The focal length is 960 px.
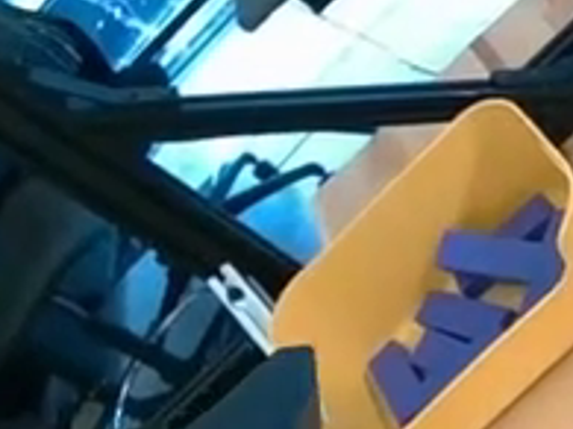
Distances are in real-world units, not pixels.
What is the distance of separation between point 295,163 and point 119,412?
31.99 inches

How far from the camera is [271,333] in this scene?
0.60 m

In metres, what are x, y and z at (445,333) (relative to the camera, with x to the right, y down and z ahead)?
(0.096, 0.072, 0.573)

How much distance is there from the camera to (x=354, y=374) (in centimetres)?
60.7

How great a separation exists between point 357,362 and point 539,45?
277 mm

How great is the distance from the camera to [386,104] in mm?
589

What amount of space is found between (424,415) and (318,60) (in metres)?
2.64

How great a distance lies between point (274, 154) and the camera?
9.283 ft

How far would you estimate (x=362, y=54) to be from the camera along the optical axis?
284.4 cm

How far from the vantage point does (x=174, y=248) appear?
24.26 inches

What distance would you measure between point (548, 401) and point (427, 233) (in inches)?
5.55

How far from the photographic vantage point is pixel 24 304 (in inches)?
79.66

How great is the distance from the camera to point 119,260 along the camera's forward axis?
263.4cm

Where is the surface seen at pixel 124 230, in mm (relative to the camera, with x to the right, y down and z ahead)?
(-91, 10, 607)

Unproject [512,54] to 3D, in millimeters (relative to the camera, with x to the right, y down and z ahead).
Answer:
(173, -124, 721)

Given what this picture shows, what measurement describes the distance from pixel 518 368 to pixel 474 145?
0.473ft

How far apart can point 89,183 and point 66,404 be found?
2.63 m

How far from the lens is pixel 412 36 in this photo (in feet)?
8.77
